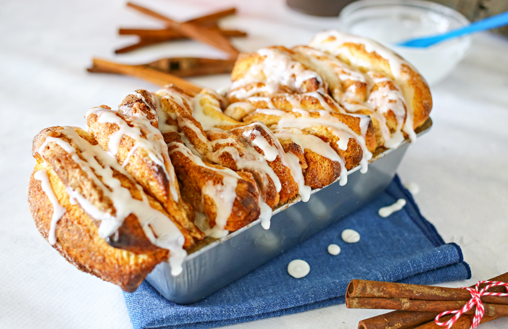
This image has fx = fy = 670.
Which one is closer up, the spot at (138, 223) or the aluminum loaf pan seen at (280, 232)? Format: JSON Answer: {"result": "spot at (138, 223)"}
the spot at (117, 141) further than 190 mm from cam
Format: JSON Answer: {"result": true}
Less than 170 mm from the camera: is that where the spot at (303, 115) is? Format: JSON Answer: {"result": false}
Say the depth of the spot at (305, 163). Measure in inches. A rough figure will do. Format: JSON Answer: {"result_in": 14}
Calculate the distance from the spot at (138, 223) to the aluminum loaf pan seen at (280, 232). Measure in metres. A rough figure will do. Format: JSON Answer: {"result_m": 0.09}
